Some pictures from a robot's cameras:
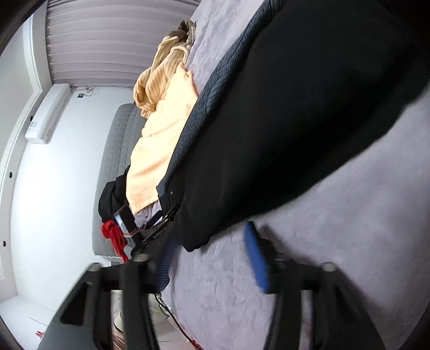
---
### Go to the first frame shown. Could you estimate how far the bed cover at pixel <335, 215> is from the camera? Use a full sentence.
The range from the camera to the bed cover at pixel <335, 215> is 7.5 cm.

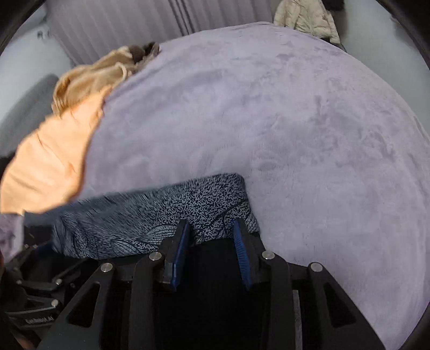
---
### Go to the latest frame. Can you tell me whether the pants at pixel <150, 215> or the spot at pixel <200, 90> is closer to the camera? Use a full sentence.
Of the pants at pixel <150, 215> and the spot at pixel <200, 90>, the shallower in depth is the pants at pixel <150, 215>.

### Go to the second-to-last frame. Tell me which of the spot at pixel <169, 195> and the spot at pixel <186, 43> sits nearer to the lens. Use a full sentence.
When the spot at pixel <169, 195> and the spot at pixel <186, 43> are compared by distance to the camera, the closer is the spot at pixel <169, 195>.

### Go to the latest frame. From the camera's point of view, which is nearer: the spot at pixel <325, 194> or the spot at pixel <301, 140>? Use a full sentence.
For the spot at pixel <325, 194> versus the spot at pixel <301, 140>, closer to the camera is the spot at pixel <325, 194>.

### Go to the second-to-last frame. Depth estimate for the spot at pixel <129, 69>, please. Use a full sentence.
The depth of the spot at pixel <129, 69> is 152.8 cm.

